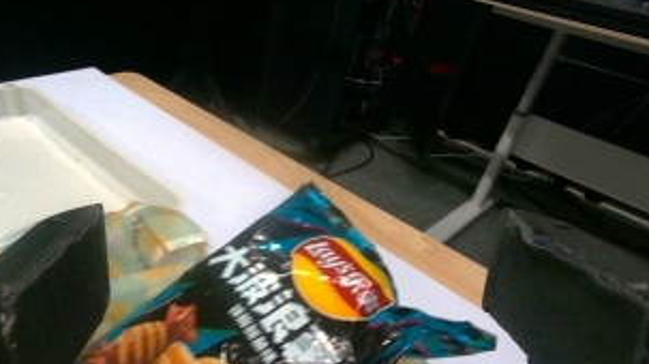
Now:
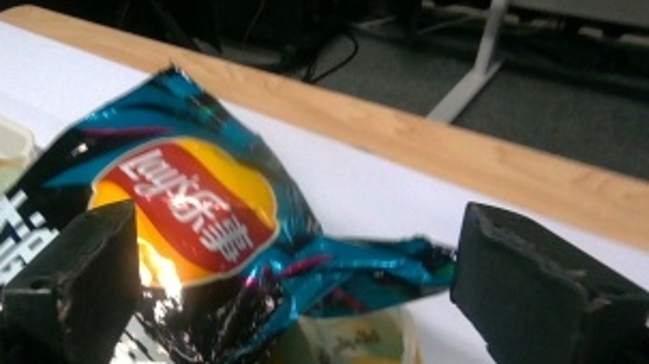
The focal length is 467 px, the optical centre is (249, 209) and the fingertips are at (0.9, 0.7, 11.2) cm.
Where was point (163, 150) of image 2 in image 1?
[329, 243]
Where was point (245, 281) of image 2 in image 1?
[376, 324]
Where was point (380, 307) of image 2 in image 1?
[436, 356]
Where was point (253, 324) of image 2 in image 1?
[382, 347]
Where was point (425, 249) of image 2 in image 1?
[468, 329]
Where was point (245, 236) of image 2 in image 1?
[376, 301]
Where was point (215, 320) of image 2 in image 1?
[362, 340]
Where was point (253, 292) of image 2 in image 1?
[380, 331]
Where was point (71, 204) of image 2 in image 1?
[280, 262]
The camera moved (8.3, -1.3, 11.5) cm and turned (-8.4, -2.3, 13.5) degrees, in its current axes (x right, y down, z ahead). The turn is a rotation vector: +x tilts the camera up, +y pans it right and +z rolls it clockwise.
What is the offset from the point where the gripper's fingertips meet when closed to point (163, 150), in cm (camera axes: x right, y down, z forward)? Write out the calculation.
Match in image 1: (329, 243)
Lens distortion: small
Corrected for the turn = (329, 243) rotated by (8.4, 2.3, -13.5) degrees = (346, 153)
Disparity in x = 346 - 163 = 183 px
Pixels from centre = 346 - 249 = 97 px
Depth = (focal length × move right - pixels from centre × move ahead) / disparity = (467 × 8.3 - 97 × 11.5) / 183 = (3876.1 - 1115.5) / 183 = 2760.6 / 183 = 15.1 cm
Right of the camera = (x - centre x) × depth / focal length = (163 - 249) × 15.1 / 467 = -2.8 cm
Down from the camera = (y - centre y) × depth / focal length = (150 - 209) × 15.1 / 467 = -1.9 cm
From the fingertips = (right, down, depth) - fingertips = (-2.8, -1.9, 15.1) - (0.9, 0.7, 11.2) = (-3.7, -2.6, 3.9) cm
Between the fingers? no
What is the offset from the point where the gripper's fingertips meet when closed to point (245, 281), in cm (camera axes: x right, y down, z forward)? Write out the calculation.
Match in image 1: (376, 324)
Lens distortion: small
Corrected for the turn = (376, 324) rotated by (8.4, 2.3, -13.5) degrees = (409, 221)
Disparity in x = 409 - 245 = 164 px
Pixels from centre = 409 - 249 = 160 px
Depth = (focal length × move right - pixels from centre × move ahead) / disparity = (467 × 8.3 - 160 × 11.5) / 164 = (3876.1 - 1840) / 164 = 2036.1 / 164 = 12.4 cm
Right of the camera = (x - centre x) × depth / focal length = (245 - 249) × 12.4 / 467 = -0.1 cm
Down from the camera = (y - centre y) × depth / focal length = (281 - 209) × 12.4 / 467 = 1.9 cm
From the fingertips = (right, down, depth) - fingertips = (-0.1, 1.9, 12.4) - (0.9, 0.7, 11.2) = (-1.0, 1.2, 1.2) cm
Between the fingers? maybe
